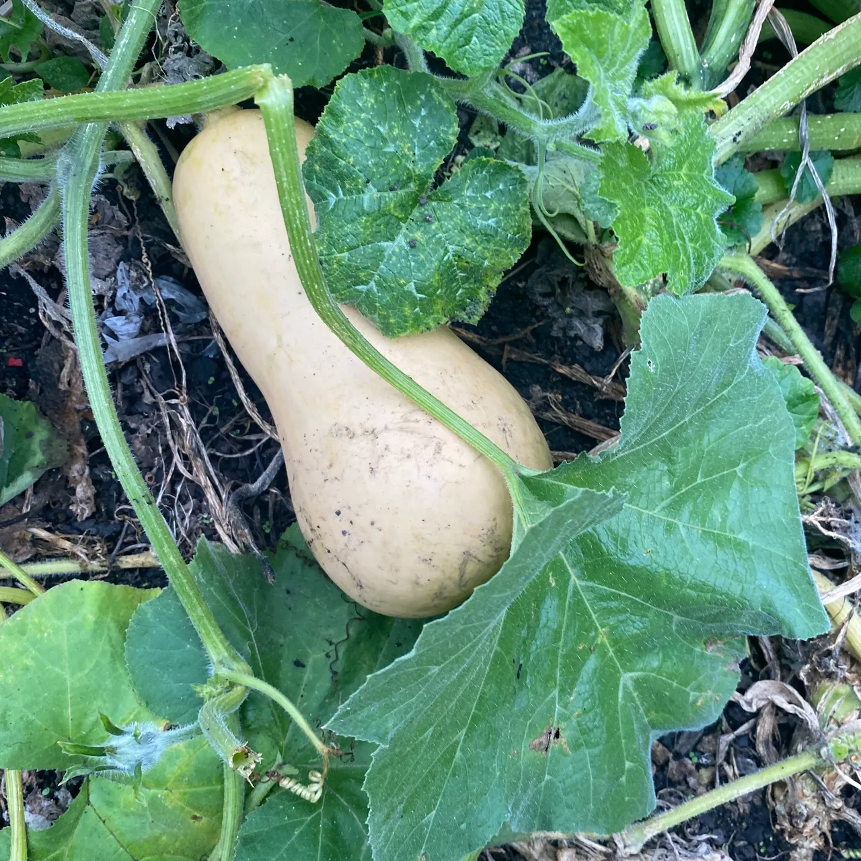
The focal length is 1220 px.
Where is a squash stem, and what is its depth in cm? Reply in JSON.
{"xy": [316, 282], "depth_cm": 52.3}
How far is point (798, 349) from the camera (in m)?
0.658
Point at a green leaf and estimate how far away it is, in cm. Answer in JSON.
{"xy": [403, 208], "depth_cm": 55.5}
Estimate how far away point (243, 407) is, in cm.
70.5
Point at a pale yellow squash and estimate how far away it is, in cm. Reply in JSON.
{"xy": [343, 409], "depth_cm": 58.2}
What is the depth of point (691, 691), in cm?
57.3
